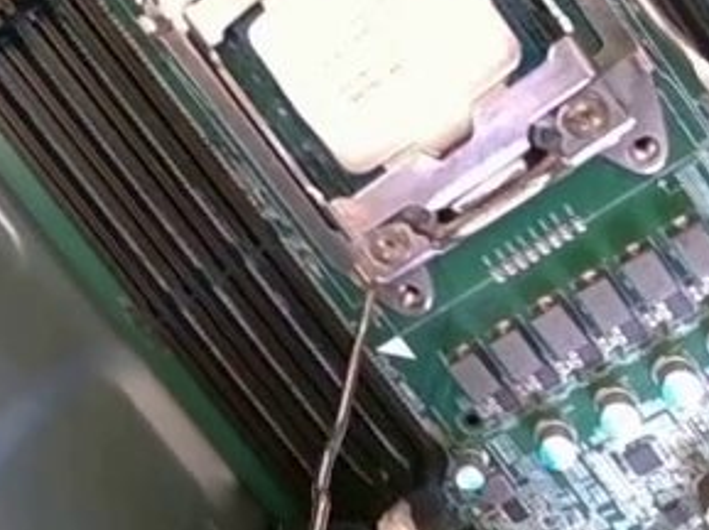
Please report the distance between the lens and point x=329, y=374.
22.5 cm
What's the distance from my viewpoint to point x=504, y=150?
19.6 cm
Of point x=565, y=376 and point x=62, y=523, which sits deeper in the scene?
Point x=565, y=376
From where this photo was taken, how far away is point x=459, y=501?
23.0 cm
